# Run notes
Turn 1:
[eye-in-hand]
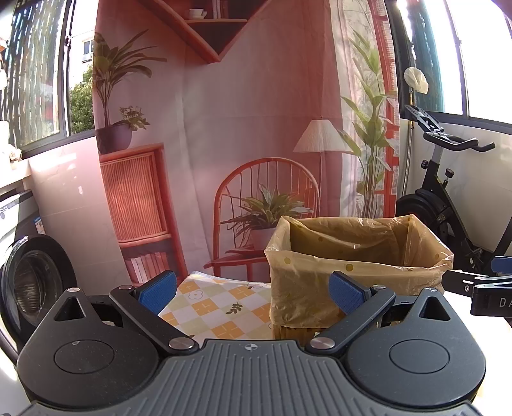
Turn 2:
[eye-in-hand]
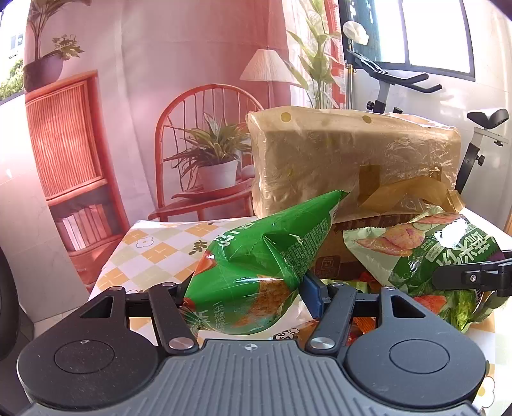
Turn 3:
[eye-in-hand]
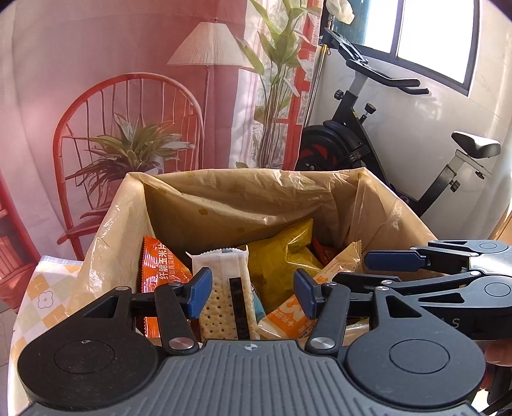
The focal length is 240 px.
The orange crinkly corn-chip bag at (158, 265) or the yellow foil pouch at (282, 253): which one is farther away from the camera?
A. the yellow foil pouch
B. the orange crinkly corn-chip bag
A.

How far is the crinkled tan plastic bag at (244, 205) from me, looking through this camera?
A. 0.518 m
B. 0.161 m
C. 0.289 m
C.

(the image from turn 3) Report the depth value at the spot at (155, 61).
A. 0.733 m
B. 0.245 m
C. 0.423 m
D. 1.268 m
C.

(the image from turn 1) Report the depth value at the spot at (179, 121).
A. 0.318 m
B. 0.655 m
B.

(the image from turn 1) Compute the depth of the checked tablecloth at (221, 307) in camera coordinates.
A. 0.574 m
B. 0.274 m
A.

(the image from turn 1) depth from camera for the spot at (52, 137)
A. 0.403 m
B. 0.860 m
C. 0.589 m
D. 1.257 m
B.

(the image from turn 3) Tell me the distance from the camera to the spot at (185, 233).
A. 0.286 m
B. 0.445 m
A.

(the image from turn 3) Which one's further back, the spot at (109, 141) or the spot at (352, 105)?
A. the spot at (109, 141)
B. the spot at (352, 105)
B.

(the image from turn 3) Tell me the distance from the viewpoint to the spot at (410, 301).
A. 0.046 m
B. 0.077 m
B.

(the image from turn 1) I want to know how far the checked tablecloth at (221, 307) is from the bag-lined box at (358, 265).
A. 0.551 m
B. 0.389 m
B.

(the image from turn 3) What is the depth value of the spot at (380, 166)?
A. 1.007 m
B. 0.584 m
A.

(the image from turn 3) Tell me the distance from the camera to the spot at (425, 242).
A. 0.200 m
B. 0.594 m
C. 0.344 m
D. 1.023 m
A.

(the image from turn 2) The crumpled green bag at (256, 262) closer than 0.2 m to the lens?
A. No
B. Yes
B.

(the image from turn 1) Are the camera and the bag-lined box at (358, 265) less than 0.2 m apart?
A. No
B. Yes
A.

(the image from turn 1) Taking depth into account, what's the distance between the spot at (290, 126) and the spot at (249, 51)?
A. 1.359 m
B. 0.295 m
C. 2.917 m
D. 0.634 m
B.

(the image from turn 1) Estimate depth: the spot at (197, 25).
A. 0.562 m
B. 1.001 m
A.

